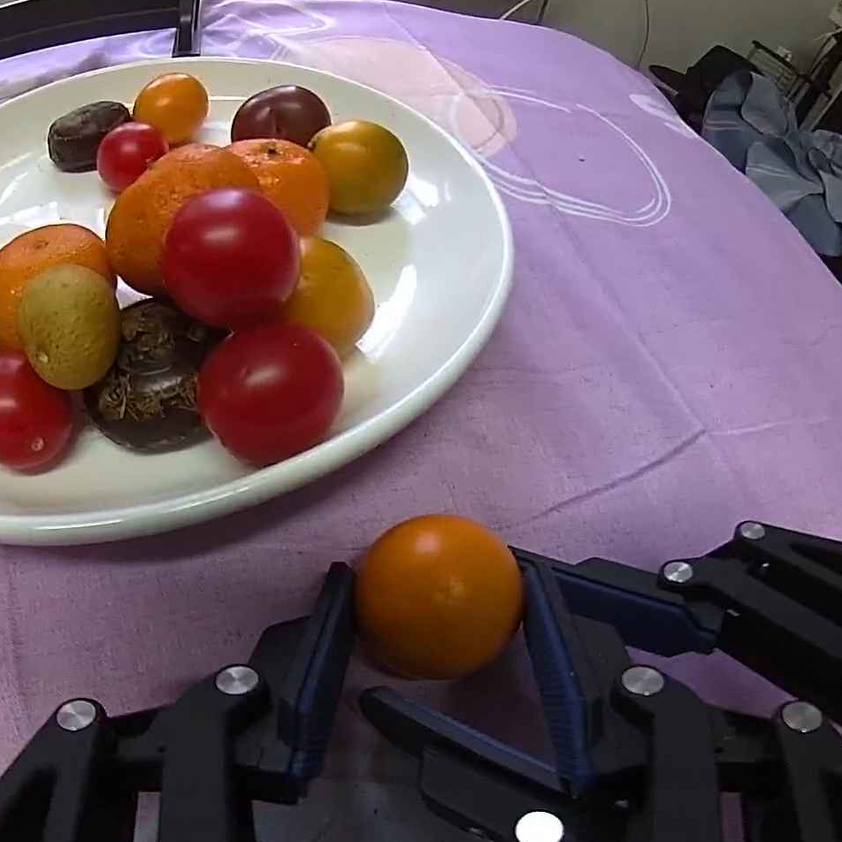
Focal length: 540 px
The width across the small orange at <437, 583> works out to 3.5 centimetres.
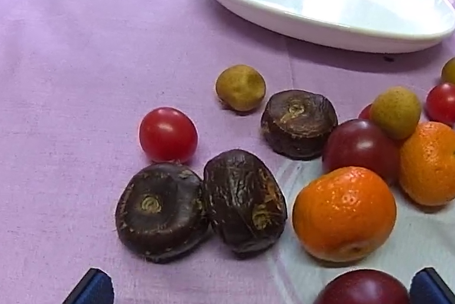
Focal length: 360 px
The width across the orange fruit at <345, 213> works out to 4.2 centimetres.
